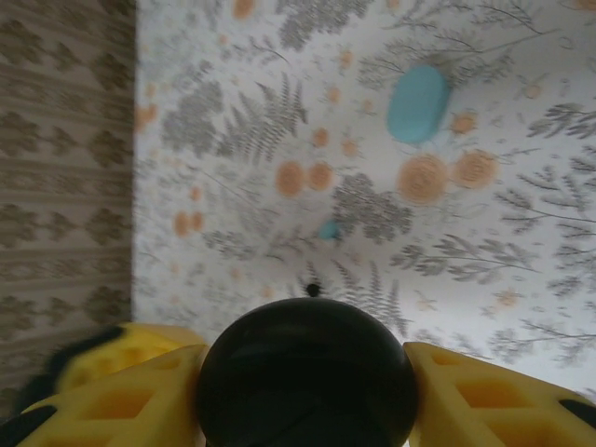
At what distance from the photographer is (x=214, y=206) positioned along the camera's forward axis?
482 mm

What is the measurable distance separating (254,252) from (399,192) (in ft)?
0.631

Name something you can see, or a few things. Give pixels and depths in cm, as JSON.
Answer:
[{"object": "black rounded case", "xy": [306, 366], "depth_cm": 7.2}]

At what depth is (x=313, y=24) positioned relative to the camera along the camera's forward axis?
1.242 ft

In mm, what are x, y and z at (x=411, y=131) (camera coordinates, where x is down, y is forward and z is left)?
(-72, 285, -87)

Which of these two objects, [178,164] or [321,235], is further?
[178,164]

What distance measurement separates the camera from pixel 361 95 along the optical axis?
34.0cm

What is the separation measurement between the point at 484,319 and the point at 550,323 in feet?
0.137

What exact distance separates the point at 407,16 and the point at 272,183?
0.210m

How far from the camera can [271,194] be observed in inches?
16.30

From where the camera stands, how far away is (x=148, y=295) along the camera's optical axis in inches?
23.27

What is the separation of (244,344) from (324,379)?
0.058ft

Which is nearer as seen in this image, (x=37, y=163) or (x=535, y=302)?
(x=535, y=302)

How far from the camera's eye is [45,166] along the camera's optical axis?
0.587 metres

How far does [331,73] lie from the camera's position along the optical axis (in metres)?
0.363

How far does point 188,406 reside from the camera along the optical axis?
72 millimetres

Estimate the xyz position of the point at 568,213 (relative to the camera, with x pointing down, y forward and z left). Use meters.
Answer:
(-0.006, 0.239, -0.178)

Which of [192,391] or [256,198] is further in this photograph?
[256,198]
